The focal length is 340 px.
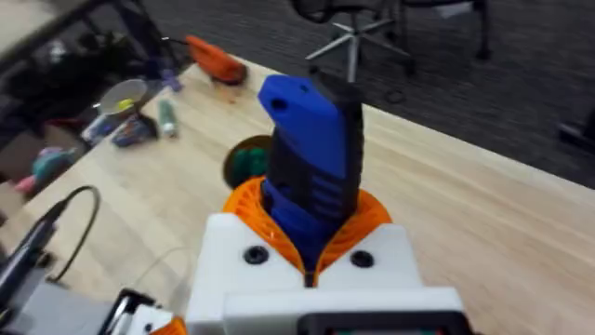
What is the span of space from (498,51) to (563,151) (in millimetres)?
783

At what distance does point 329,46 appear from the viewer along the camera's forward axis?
2210 mm

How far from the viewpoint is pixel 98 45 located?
2.526 m

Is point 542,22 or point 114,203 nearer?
point 114,203

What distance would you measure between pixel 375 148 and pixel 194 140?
45.1 centimetres

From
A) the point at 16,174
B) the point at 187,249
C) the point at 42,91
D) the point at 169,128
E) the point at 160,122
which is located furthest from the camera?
the point at 42,91

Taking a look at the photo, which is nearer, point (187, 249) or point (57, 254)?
point (187, 249)

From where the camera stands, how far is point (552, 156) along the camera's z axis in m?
1.597

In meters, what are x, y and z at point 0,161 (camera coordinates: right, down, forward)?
(-0.951, -0.002, 1.074)

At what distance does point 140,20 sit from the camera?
2568 mm

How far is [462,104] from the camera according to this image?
1.898 meters

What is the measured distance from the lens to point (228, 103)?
92.3cm

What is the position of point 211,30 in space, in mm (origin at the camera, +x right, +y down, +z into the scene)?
(-770, -1127, 2903)

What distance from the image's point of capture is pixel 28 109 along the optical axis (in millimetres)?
2416

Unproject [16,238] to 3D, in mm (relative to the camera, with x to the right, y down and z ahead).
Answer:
(-671, 180, 798)

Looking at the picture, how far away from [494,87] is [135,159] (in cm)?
188.8

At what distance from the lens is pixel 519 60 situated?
2.001 metres

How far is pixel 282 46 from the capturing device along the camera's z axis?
253.9 cm

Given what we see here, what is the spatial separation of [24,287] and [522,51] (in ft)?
8.058

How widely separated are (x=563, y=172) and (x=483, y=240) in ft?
4.327

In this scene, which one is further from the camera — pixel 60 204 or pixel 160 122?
pixel 160 122

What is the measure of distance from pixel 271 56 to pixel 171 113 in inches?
66.90

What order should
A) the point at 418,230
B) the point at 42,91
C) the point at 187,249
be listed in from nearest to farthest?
the point at 418,230 → the point at 187,249 → the point at 42,91
